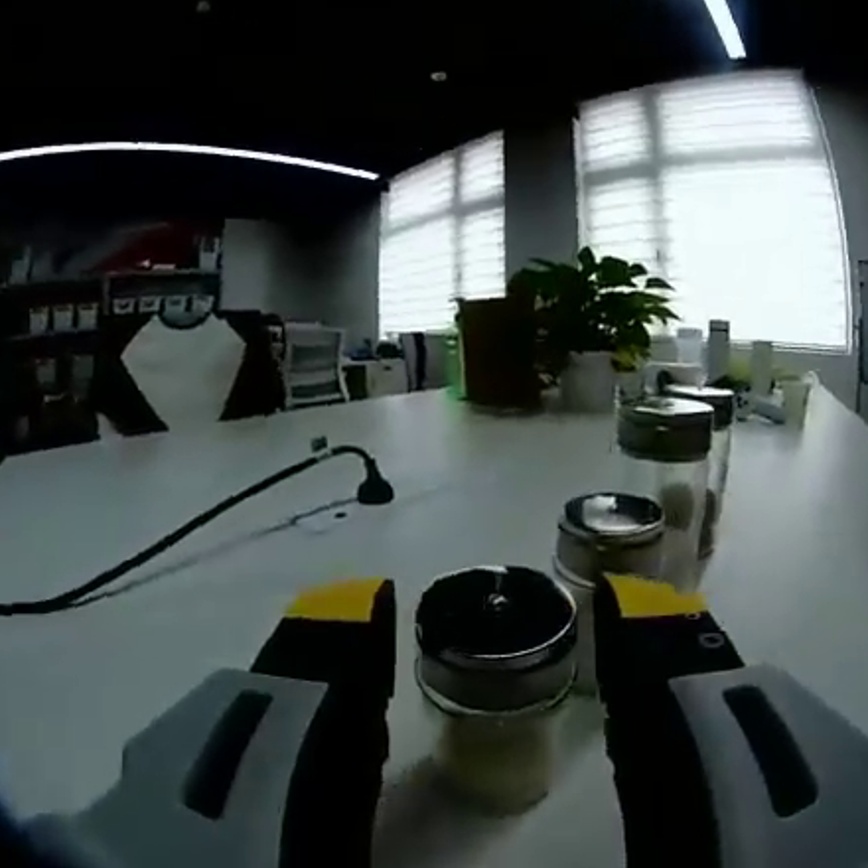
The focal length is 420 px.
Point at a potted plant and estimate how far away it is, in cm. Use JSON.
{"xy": [596, 304], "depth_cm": 89.8}
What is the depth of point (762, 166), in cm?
181.8
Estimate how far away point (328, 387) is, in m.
2.758
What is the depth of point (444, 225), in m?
3.553
